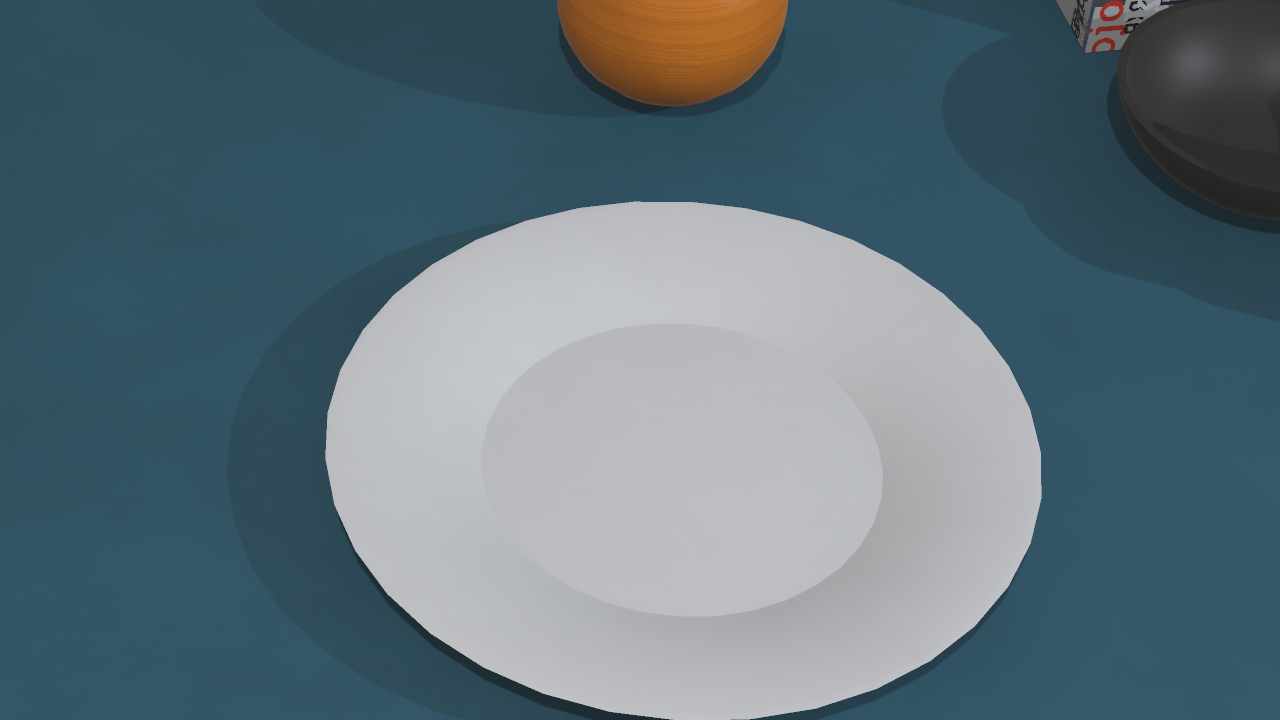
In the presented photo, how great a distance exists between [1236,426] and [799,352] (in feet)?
0.42

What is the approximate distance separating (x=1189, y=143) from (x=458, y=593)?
1.020ft

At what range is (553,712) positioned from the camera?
60.4cm

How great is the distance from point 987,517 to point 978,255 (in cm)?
12.4

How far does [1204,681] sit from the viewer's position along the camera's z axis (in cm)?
62.2

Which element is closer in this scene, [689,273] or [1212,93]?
[689,273]

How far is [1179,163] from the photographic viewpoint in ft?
2.41

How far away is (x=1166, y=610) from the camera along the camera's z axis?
2.096 feet

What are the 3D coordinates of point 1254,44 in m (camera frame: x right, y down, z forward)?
(0.207, -0.106, 0.798)

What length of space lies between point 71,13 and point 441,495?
0.26 meters

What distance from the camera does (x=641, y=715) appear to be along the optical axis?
585 millimetres

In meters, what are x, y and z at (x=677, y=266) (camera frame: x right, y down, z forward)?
(0.011, -0.028, 0.712)

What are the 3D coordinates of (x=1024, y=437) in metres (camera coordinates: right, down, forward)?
(0.108, 0.022, 0.662)

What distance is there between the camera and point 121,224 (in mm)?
729

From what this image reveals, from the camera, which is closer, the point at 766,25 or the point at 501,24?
the point at 766,25

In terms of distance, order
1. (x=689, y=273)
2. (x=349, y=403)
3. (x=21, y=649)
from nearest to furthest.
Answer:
(x=21, y=649)
(x=349, y=403)
(x=689, y=273)

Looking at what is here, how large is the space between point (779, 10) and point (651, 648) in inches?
9.59

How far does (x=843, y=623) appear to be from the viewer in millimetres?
616

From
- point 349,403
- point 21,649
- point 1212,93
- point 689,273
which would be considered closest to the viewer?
point 21,649

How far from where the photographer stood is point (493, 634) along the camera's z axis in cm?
60.3

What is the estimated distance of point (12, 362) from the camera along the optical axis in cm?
68.4

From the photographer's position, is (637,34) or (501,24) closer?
(637,34)

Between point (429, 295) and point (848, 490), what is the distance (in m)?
0.14
